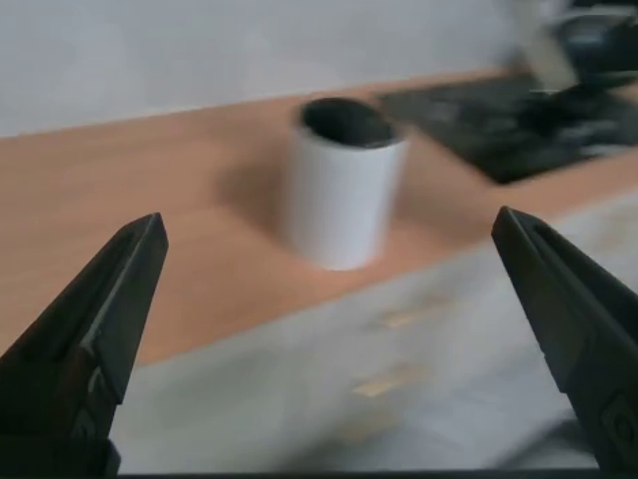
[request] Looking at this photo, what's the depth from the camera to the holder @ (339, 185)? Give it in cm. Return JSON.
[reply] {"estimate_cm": 54.0}
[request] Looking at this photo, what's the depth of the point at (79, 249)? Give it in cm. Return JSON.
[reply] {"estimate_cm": 58.8}
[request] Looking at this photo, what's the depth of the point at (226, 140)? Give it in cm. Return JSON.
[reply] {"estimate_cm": 84.5}
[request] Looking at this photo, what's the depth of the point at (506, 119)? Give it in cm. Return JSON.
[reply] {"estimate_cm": 112.7}
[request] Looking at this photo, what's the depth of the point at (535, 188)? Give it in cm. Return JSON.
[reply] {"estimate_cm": 91.0}
